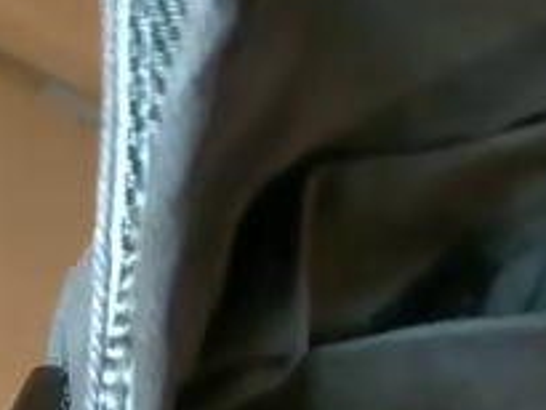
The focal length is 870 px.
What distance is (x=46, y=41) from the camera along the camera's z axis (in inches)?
20.42

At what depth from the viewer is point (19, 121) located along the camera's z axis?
58.8 cm

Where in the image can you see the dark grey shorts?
[520,83]

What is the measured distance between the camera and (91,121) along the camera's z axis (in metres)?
0.62

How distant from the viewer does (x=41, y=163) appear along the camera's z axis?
59.8cm

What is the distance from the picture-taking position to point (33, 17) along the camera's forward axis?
1.581 feet

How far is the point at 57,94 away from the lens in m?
0.59

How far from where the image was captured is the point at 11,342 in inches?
22.47
